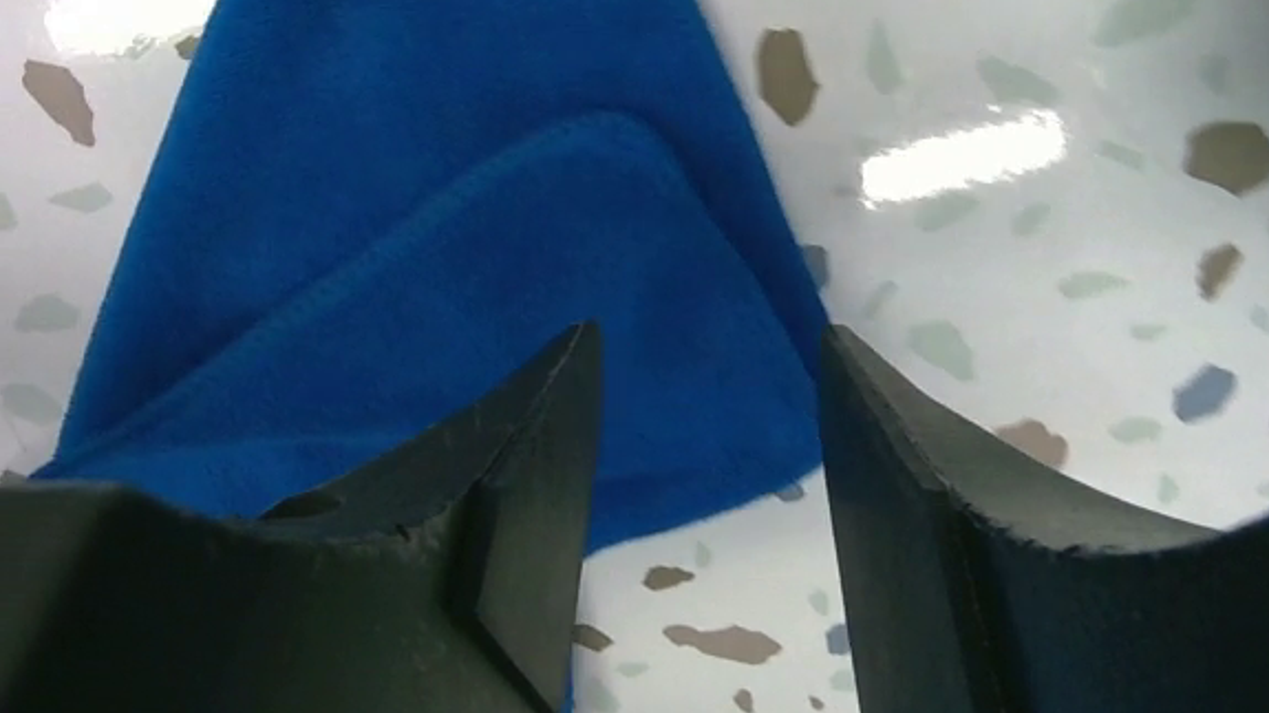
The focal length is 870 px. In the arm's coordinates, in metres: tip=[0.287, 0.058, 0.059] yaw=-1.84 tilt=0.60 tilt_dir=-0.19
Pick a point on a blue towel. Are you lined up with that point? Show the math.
Blue towel: pixel (460, 137)
Where the gripper would land, going straight down: (720, 267)
Gap right in the picture ≈ -0.056 m
Gap up in the picture ≈ 0.029 m
Picture right, in the arm's axes = (cos(yaw), sin(yaw)) = (cos(-1.84), sin(-1.84)) = (-0.266, -0.964)
Picture up, in the arm's axes = (-sin(yaw), cos(yaw)) = (0.964, -0.266)
Move = gap right · picture right + gap up · picture up = -0.056 · (-0.266, -0.964) + 0.029 · (0.964, -0.266) = (0.043, 0.046) m
Target = tip + move = (0.287, 0.058) + (0.043, 0.046) = (0.330, 0.104) m
Length of the move = √(0.043² + 0.046²) = 0.063 m
Lined up (within 0.02 m)? 0.063 ≥ 0.02, so no
